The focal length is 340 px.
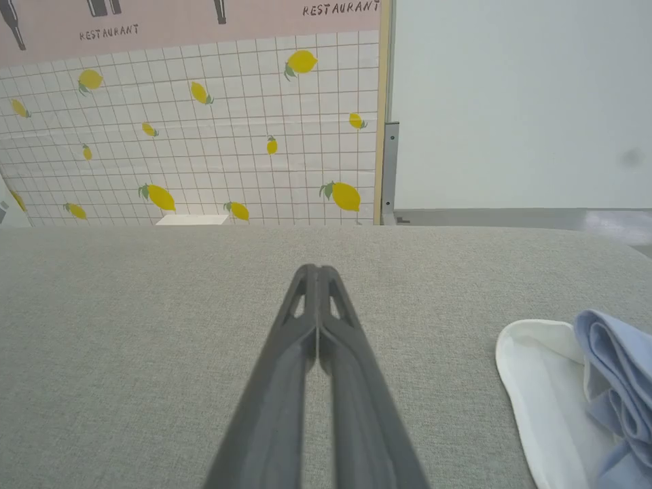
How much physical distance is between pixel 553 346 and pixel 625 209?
117.1 centimetres

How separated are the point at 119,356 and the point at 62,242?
0.318 metres

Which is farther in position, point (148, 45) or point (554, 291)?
point (148, 45)

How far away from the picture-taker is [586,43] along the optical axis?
89.8 cm

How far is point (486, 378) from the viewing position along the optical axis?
0.854ft

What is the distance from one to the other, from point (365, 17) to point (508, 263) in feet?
2.209

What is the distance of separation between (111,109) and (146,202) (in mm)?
296

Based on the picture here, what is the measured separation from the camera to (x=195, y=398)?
0.247 metres

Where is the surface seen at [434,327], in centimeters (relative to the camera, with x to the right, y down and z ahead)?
(9.6, 7.4, 30.3)

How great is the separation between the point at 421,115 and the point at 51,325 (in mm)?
1023

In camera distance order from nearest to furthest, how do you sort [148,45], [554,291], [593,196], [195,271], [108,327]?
1. [108,327]
2. [554,291]
3. [195,271]
4. [148,45]
5. [593,196]

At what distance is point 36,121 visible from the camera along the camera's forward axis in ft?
3.136

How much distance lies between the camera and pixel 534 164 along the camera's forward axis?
1070mm

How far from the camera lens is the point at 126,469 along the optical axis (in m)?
0.207

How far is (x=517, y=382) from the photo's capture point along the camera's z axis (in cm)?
25.7

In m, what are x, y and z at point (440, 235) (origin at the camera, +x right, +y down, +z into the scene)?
(0.154, -0.012, 0.462)

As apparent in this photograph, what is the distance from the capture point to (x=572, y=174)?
1.076m

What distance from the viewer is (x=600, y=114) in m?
0.983

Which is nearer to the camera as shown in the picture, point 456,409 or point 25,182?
point 456,409

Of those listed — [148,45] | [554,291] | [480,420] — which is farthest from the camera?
[148,45]

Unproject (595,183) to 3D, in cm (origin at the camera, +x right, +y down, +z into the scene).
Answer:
(84.8, -19.3, 108.3)

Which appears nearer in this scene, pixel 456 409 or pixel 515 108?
pixel 456 409

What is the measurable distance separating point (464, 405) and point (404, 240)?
24.0cm
